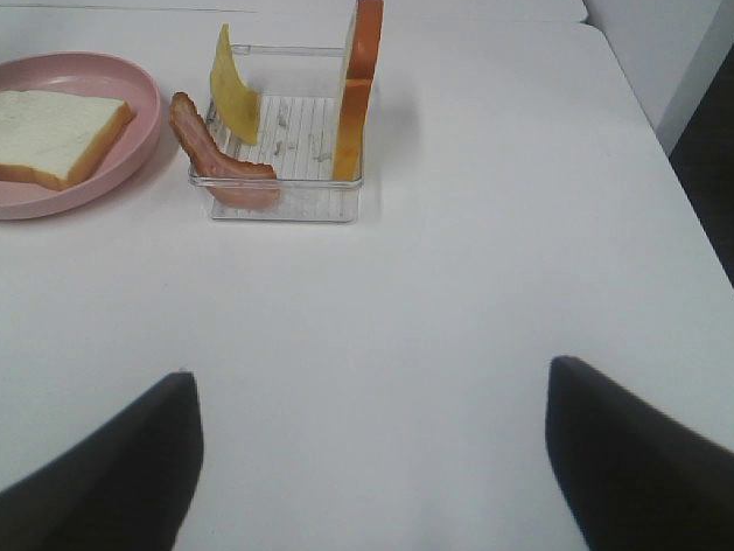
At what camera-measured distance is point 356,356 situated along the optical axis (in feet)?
1.297

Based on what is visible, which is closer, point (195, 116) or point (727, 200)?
point (195, 116)

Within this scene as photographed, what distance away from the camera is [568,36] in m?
0.647

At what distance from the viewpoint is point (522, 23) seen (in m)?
0.661

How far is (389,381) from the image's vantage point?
1.263 ft

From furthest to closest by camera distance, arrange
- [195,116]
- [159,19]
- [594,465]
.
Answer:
[159,19], [195,116], [594,465]

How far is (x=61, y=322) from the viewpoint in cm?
40.7

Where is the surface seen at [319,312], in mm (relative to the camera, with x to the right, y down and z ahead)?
(-34, 26, 417)

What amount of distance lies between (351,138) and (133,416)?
0.376m

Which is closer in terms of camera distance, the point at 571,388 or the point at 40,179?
the point at 571,388

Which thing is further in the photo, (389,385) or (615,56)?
(615,56)

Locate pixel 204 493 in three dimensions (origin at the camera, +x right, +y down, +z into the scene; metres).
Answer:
(-0.092, 0.124, 0.340)

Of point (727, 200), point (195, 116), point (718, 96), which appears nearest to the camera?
point (195, 116)

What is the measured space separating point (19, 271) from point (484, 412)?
348 mm

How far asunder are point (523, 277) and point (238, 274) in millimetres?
214

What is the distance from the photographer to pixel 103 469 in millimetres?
82

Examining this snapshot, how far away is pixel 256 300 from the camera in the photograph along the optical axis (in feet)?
1.386

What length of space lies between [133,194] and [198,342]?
163 millimetres

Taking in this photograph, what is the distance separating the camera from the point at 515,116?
0.560 metres

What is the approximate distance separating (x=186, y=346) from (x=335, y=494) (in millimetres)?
142

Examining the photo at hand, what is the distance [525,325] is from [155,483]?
349mm

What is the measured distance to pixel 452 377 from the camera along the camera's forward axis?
387 millimetres

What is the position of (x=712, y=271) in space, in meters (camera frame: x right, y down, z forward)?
(0.263, -0.003, 0.449)
